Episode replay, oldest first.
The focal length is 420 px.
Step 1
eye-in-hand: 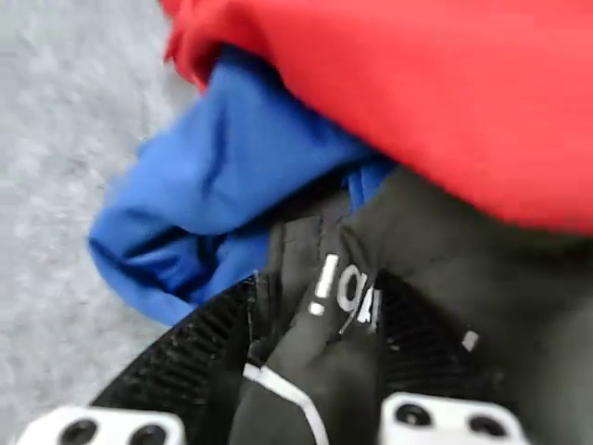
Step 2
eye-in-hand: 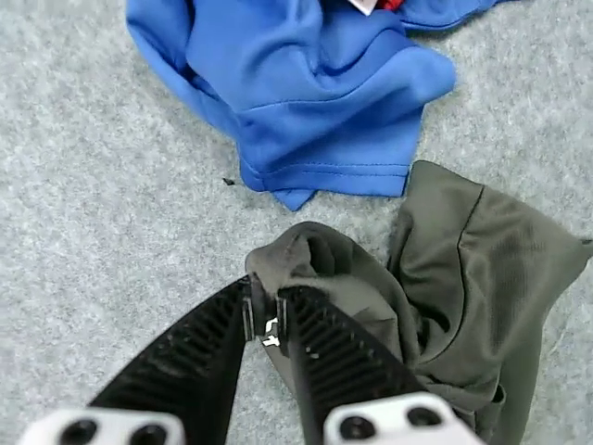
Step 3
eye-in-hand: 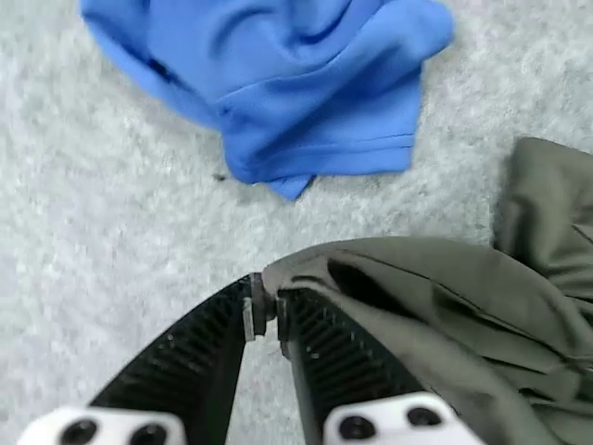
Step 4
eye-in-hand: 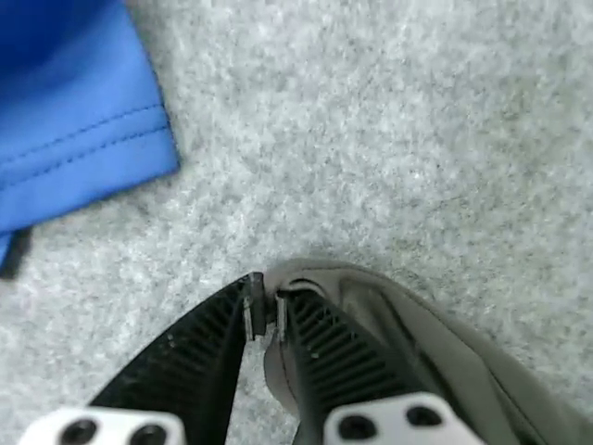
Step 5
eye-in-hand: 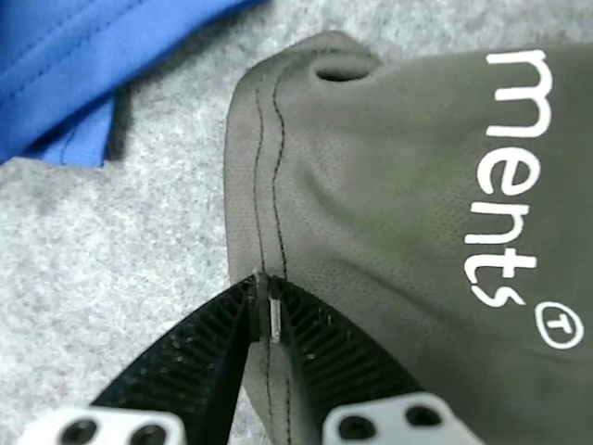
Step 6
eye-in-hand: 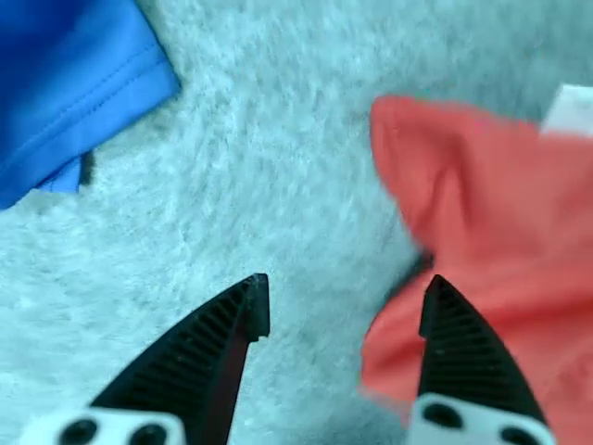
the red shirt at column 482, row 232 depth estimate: 203 millimetres.
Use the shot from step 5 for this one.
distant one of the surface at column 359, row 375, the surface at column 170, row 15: The surface at column 170, row 15.
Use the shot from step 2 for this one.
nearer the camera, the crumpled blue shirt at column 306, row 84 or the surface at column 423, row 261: The crumpled blue shirt at column 306, row 84.
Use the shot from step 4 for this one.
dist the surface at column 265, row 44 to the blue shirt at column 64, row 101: 63 millimetres.
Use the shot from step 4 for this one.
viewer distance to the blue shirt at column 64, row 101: 127 millimetres.
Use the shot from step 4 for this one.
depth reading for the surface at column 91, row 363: 140 millimetres.
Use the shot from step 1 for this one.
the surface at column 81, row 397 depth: 141 millimetres.
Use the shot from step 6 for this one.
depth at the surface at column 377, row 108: 177 millimetres.
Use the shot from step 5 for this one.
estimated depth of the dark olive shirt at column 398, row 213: 131 millimetres.
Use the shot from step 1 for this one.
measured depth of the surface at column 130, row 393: 81 millimetres.
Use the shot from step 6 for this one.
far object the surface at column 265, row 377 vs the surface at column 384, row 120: The surface at column 265, row 377.
